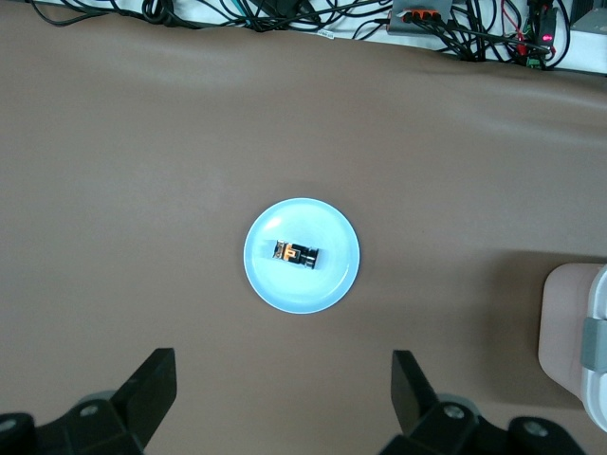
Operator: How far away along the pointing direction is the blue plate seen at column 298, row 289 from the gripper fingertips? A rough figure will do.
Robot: ~44cm
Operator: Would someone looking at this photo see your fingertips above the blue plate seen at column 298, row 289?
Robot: no
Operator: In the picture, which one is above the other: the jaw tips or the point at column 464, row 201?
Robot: the point at column 464, row 201
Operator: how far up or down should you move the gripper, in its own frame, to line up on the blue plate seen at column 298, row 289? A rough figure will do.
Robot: down: 7cm
